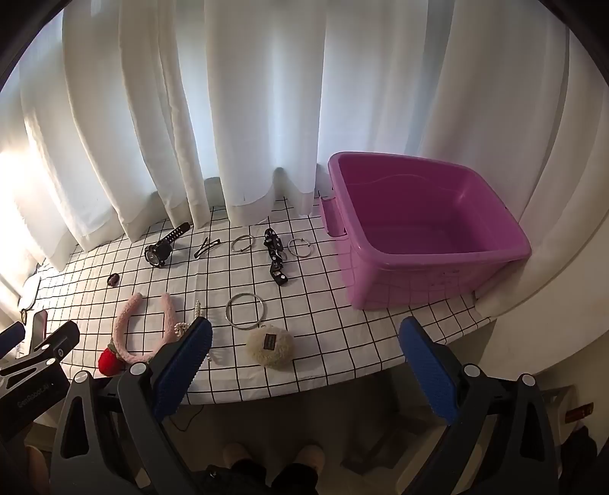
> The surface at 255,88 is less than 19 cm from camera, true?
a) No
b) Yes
a)
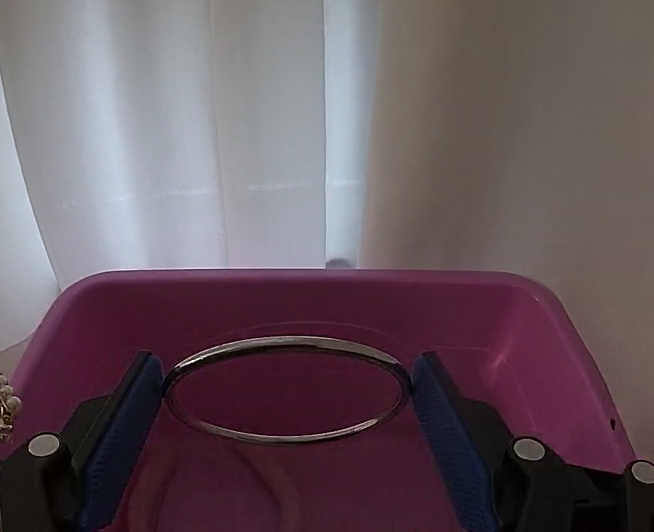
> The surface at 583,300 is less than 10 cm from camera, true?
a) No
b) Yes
a)
